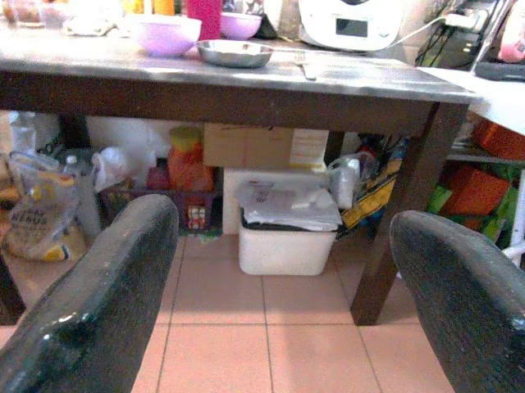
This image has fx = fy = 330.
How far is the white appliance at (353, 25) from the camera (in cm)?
94.3
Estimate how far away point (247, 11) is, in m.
1.076
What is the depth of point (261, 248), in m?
1.110
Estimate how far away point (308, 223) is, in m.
1.054
